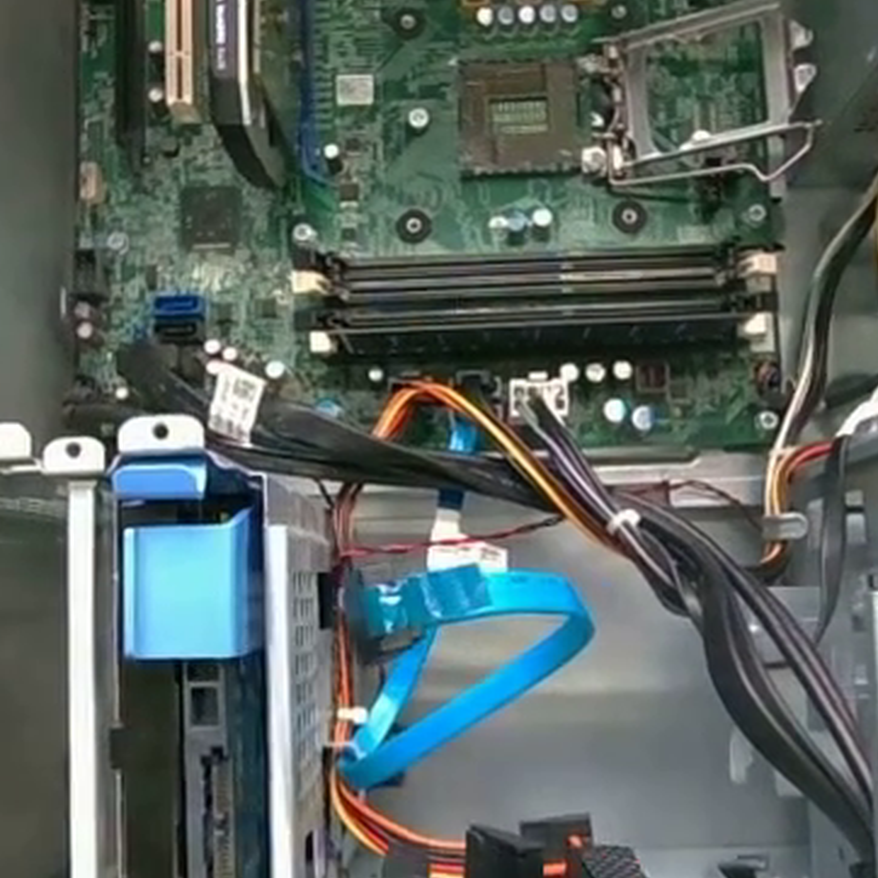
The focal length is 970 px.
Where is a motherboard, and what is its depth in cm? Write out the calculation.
Location: (389, 156)
Edges: (80, 173), (775, 193)
Apparent size = sqrt((775 - 80)**2 + (193 - 173)**2) = 695 px
True size ~ 24.2 cm
Depth = focal length * true size / apparent size = 970 * 24.2 / 695 = 33.8 cm
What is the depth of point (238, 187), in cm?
34.0
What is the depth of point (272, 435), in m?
0.27
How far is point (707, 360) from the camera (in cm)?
32.9
